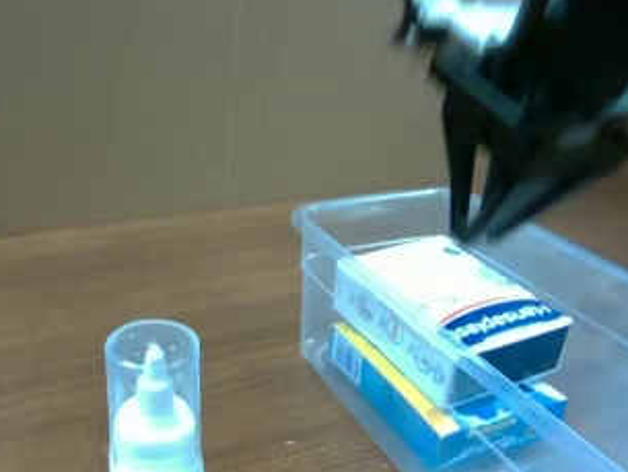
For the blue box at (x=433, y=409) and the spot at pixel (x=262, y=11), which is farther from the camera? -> the spot at pixel (x=262, y=11)
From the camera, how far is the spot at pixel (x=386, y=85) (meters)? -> about 0.703 m
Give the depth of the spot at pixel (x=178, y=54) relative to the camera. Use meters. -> about 0.586 m
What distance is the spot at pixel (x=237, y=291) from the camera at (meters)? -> about 0.518 m
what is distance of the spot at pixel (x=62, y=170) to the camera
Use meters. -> about 0.575 m
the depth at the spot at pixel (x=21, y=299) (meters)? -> about 0.477 m
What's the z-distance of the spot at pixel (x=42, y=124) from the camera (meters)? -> about 0.551 m
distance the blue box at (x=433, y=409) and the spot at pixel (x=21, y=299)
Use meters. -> about 0.317 m
